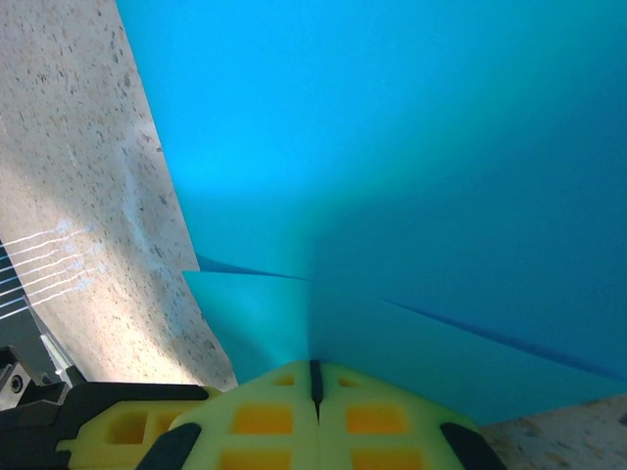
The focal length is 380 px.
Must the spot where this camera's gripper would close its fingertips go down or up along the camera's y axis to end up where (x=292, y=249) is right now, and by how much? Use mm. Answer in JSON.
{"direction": "up", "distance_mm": 32}

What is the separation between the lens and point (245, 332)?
11.2 cm

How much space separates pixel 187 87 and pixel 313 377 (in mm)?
70

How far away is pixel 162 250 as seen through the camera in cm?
13.5

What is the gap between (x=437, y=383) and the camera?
0.068 meters

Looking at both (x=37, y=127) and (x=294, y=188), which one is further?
(x=37, y=127)

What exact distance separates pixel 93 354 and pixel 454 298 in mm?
367

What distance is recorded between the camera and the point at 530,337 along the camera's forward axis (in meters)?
0.053

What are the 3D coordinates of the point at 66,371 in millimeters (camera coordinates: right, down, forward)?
(-322, 172, 490)

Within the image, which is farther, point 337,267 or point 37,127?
point 37,127

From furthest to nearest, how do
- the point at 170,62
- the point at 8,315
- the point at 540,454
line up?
the point at 8,315 → the point at 170,62 → the point at 540,454

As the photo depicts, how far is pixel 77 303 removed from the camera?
0.294 metres

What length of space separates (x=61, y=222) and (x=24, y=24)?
11.9 centimetres

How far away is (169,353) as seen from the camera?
177 mm

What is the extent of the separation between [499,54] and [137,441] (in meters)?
0.125

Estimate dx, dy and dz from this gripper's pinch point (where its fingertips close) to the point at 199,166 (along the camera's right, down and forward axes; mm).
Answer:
(-30, -52, 2)

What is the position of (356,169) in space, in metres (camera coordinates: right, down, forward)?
(0.007, -0.011, 0.062)

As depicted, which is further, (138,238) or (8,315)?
(8,315)

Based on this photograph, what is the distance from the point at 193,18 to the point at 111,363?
0.945 ft

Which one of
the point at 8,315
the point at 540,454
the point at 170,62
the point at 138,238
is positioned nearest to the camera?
the point at 540,454

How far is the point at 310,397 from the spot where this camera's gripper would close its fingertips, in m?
0.022

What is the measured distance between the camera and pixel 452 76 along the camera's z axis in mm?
48

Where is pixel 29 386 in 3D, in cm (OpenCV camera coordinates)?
(-10.1, 5.2, 13.4)

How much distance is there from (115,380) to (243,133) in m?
0.307

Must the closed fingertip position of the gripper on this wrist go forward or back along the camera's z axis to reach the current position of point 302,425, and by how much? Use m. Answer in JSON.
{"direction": "back", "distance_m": 0.031}

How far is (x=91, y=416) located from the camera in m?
0.105

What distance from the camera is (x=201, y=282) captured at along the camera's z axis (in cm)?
12.0
